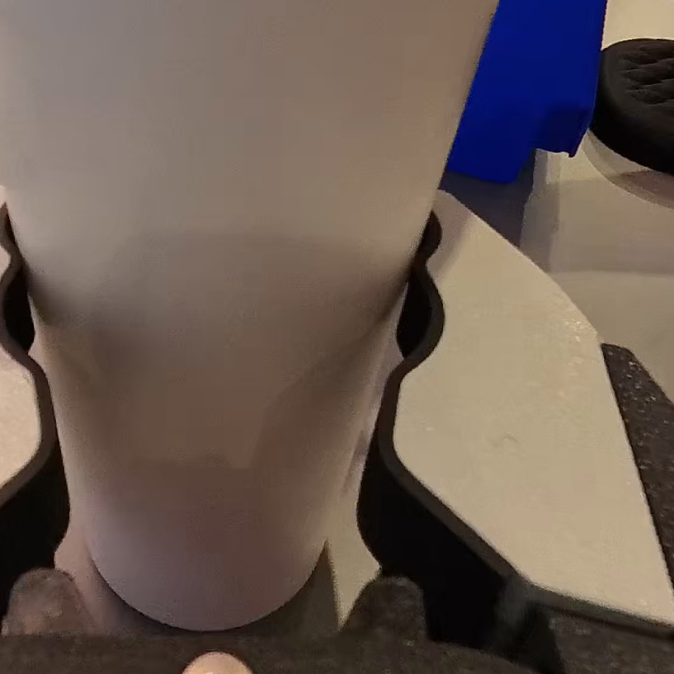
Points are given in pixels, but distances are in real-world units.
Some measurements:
The spot at (224, 461) lies at a distance from the spot at (411, 82) of about 7 cm.
Looking through the camera, the spot at (145, 196) is about 7 cm away.
The photo places the spot at (224, 461) at a depth of 11 cm.
